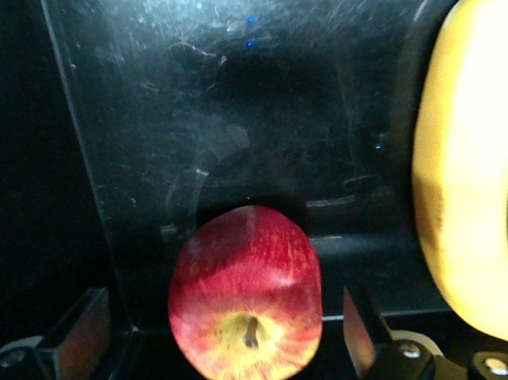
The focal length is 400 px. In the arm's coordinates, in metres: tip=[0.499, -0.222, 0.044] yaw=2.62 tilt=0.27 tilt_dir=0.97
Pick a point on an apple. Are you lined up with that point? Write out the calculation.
Apple: pixel (245, 295)
Where the gripper would land: (229, 295)
Error right in the image ≈ 0.007 m
Error up in the image ≈ 0.008 m
Image right, in the arm's axes = (cos(yaw), sin(yaw)) = (cos(2.62), sin(2.62)) = (-0.867, 0.498)
Image up, in the arm's axes = (-sin(yaw), cos(yaw)) = (-0.498, -0.867)
Move = error right · image right + error up · image up = 0.007 · (-0.867, 0.498) + 0.008 · (-0.498, -0.867) = (-0.010, -0.003) m
Target = tip + move = (0.499, -0.222) + (-0.010, -0.003) = (0.489, -0.225) m
Length of the move = √((-0.010)² + (-0.003)²) = 0.010 m
Lined up (within 0.02 m)? 0.010 < 0.02, so yes
